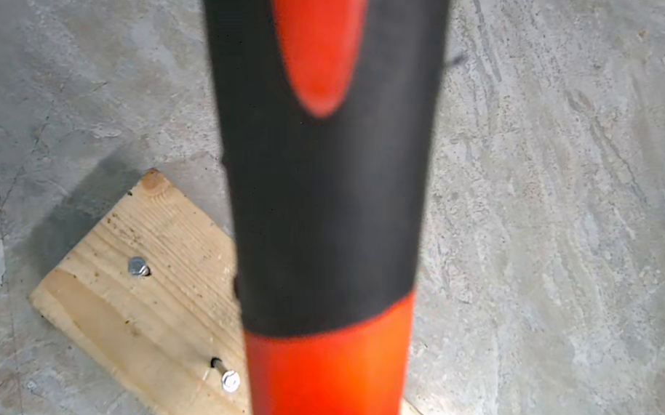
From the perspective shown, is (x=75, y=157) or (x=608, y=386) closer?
(x=75, y=157)

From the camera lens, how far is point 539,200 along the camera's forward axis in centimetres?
35.1

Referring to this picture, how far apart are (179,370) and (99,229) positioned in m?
0.07

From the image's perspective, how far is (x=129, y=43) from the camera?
0.939 ft

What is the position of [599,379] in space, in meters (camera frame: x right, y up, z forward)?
(0.179, -0.107, 0.338)

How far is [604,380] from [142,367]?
11.64 inches

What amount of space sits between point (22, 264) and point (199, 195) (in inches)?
3.71

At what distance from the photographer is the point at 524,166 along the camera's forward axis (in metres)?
0.35

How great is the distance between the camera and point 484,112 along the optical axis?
1.153ft

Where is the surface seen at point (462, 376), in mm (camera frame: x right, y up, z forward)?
(80, -97, 310)

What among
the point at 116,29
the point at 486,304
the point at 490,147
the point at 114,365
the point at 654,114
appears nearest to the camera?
the point at 114,365

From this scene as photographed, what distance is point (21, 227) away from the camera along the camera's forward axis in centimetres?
25.4

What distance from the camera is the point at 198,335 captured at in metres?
0.23

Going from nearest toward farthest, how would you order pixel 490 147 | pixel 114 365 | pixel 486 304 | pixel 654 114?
pixel 114 365 → pixel 486 304 → pixel 490 147 → pixel 654 114

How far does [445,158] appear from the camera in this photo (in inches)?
13.18

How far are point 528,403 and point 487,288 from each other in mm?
71

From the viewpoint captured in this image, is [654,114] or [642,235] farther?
[654,114]

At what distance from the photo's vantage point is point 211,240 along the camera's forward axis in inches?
9.52

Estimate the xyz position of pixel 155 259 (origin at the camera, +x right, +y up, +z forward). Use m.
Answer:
(-0.084, -0.022, 0.233)

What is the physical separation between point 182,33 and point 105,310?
163mm

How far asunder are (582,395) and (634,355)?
5.3 cm

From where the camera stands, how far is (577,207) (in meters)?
0.36

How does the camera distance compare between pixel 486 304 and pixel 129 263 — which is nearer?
pixel 129 263
